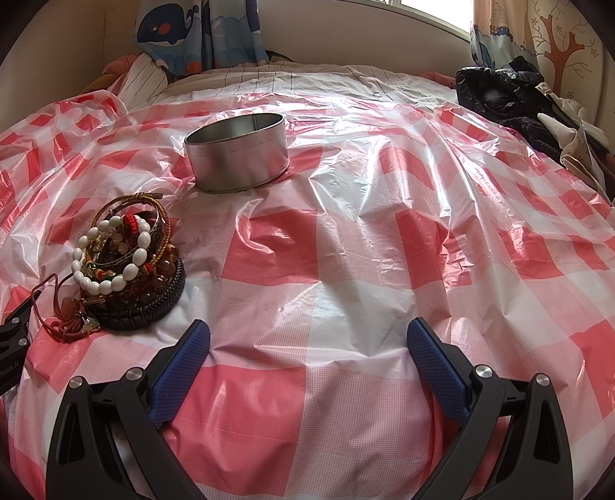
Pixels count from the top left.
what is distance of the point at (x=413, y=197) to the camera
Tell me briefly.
Looks like 16.7 cm.
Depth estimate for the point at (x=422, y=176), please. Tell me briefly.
About 19.6 cm from the camera.
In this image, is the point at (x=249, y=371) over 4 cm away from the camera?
yes
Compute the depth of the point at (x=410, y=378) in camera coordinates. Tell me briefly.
Looks like 8.6 cm.
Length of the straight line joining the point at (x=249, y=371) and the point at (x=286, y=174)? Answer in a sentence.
It's about 17.3 cm.
